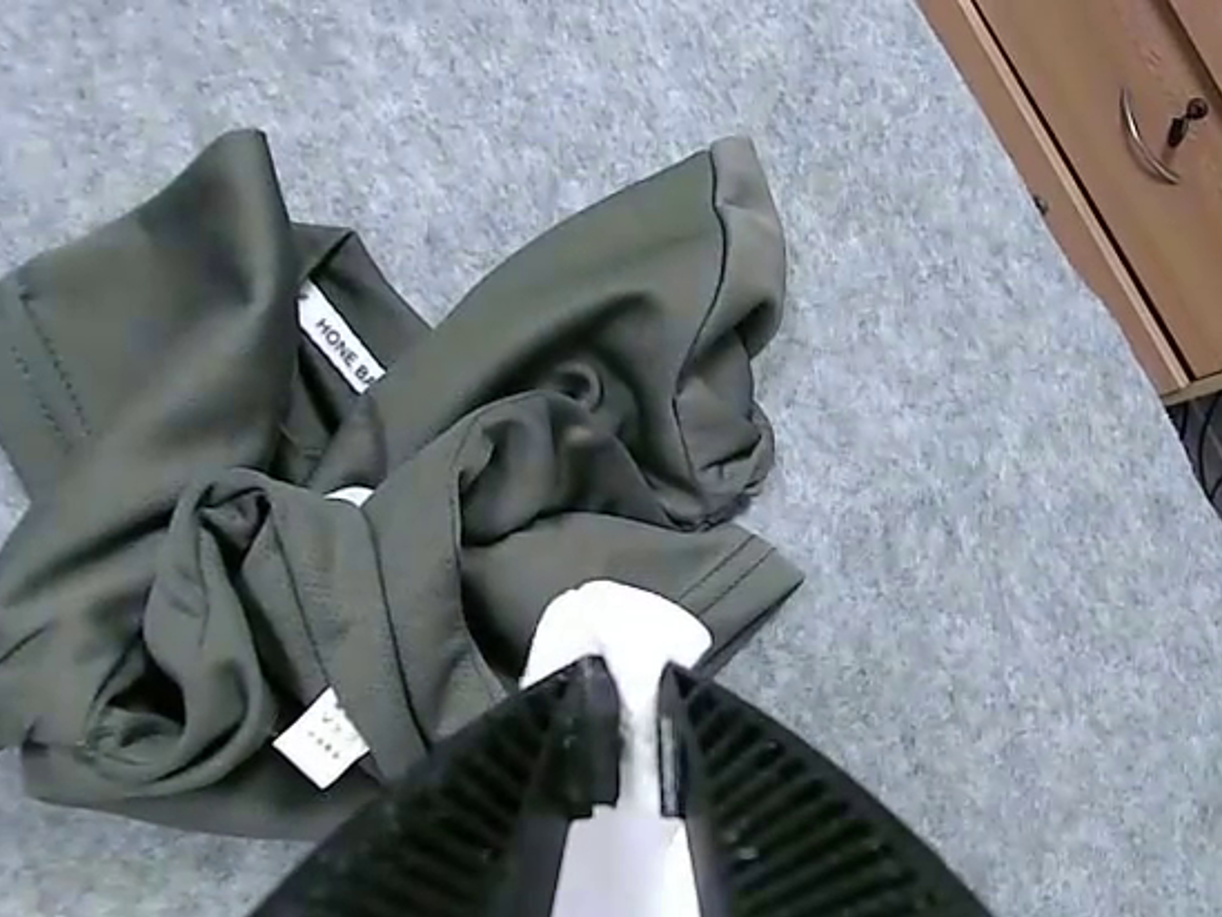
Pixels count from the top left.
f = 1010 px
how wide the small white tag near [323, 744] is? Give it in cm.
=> about 1.3 cm
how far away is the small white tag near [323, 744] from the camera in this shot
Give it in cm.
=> about 19.5 cm
